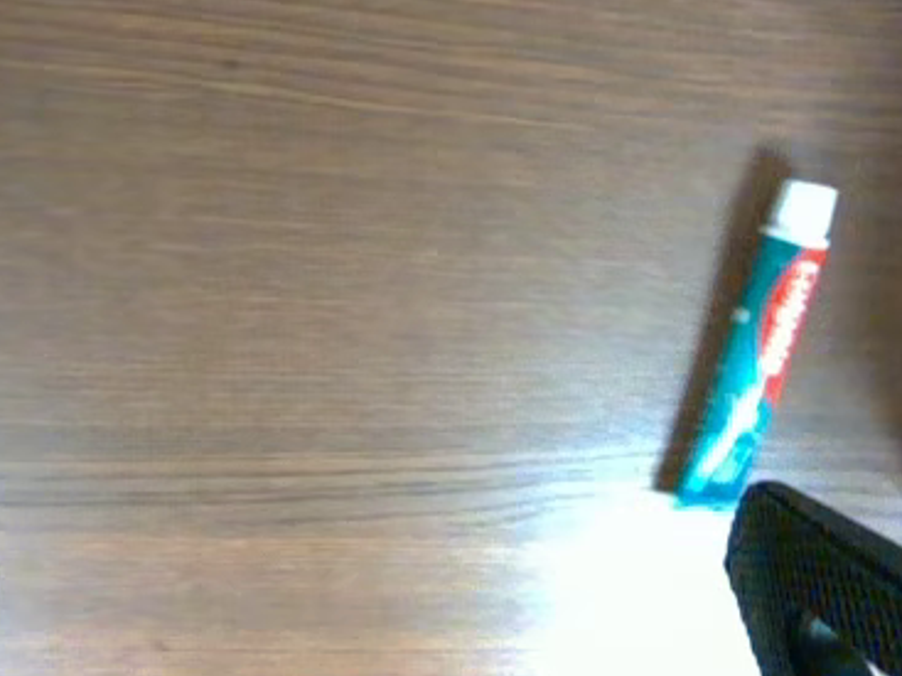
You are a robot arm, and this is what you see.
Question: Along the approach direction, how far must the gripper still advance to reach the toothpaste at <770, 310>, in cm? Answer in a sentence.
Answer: The approach depth from the fingertips to the toothpaste at <770, 310> is about 19.9 cm.

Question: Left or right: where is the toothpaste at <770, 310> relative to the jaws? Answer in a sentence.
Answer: Relative to my fingers, the toothpaste at <770, 310> is on my right.

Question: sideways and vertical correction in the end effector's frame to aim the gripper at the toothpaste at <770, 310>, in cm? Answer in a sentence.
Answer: In gripper coordinates, pointing the fingers straight at the toothpaste at <770, 310> calls for a shift of 16.1 cm right and 8.7 cm down.

